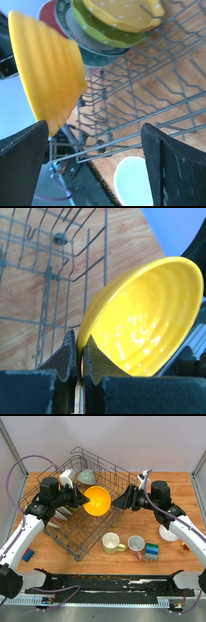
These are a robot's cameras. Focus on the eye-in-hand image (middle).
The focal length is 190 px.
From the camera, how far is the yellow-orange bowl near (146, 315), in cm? 18.9 cm
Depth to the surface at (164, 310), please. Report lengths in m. 0.186 m
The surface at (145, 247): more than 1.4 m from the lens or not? no
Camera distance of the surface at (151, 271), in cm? 14.4 cm
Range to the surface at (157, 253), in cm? 71.7 cm
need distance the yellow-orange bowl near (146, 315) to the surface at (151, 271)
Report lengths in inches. 2.2 in
